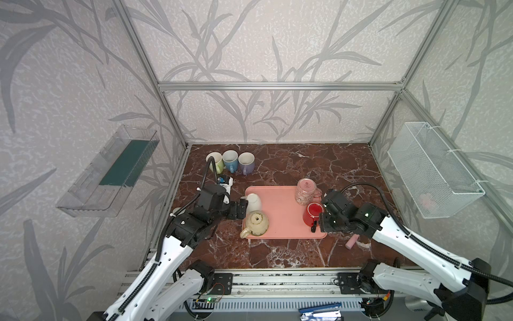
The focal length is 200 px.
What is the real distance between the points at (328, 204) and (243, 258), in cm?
45.4
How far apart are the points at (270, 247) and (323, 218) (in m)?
0.302
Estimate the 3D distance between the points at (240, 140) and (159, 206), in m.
0.582
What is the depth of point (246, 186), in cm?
104.3
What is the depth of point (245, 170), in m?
1.028
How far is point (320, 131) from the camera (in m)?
1.229
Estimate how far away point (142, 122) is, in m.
0.891
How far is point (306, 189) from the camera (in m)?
0.893
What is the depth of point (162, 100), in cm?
100.1
